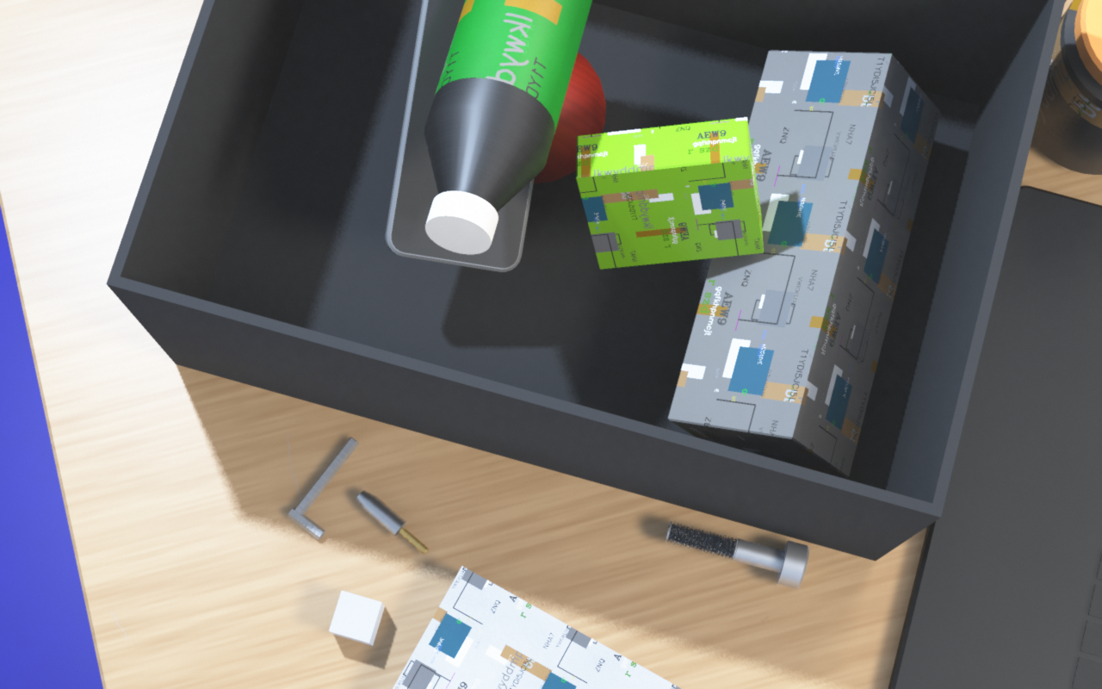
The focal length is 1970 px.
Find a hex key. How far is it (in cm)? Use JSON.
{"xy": [318, 488], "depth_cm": 101.7}
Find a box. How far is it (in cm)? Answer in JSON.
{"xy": [816, 263], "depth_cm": 95.5}
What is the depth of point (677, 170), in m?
0.917
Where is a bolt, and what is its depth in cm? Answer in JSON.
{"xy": [748, 552], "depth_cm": 99.9}
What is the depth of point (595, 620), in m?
1.008
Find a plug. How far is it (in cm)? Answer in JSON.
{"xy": [387, 518], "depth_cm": 100.9}
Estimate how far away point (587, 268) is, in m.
1.046
